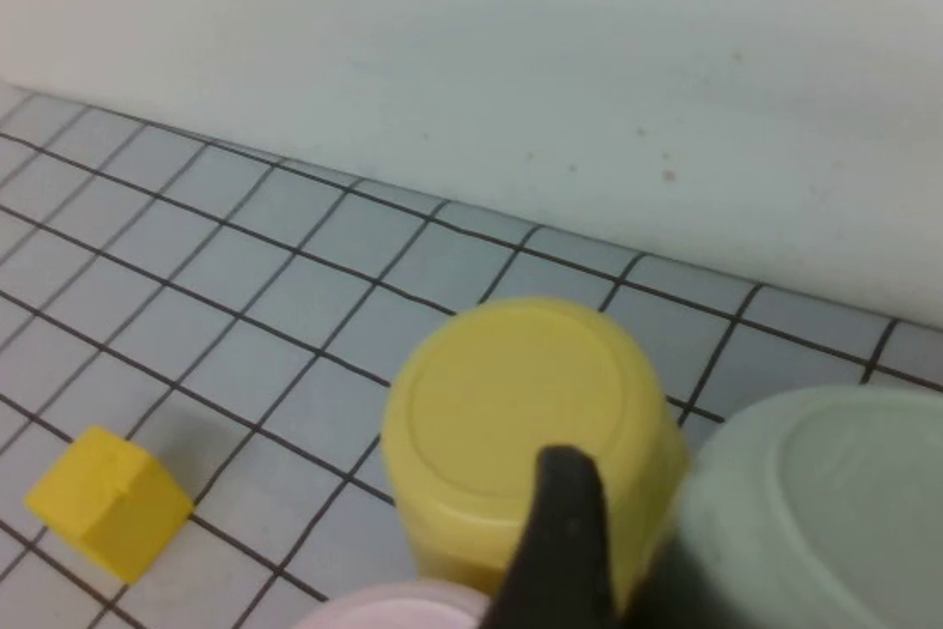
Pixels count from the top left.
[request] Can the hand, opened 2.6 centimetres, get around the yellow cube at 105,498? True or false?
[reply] False.
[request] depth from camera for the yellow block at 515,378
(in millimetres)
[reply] 214 millimetres.
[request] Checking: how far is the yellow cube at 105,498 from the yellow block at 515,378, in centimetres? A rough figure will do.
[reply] 20 centimetres.
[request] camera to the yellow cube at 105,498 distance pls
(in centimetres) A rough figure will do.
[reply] 35 centimetres.
